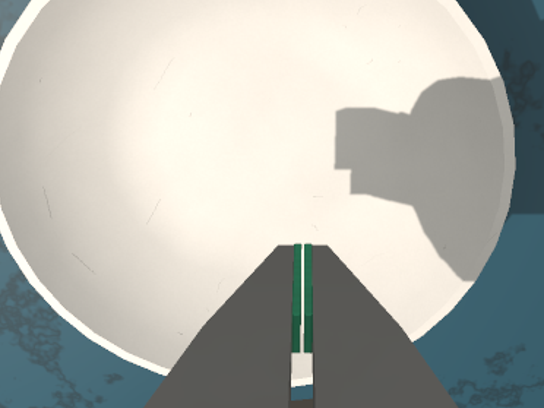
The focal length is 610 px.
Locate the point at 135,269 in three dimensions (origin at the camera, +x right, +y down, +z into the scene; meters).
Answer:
(-0.045, 0.022, 0.211)

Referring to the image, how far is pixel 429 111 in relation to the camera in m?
0.182

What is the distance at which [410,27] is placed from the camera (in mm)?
164

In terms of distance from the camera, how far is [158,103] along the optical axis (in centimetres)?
19.4

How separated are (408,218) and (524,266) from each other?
5.6cm

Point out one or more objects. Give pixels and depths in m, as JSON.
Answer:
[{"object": "bowl", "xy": [243, 127], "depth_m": 0.197}]

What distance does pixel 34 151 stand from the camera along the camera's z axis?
18.3cm

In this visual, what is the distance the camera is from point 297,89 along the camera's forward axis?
19.0 cm

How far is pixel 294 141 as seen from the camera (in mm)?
199

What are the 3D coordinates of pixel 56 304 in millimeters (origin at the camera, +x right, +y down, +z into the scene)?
(-66, 30, 195)

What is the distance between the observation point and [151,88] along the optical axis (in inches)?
7.55

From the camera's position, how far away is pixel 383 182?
0.203 meters
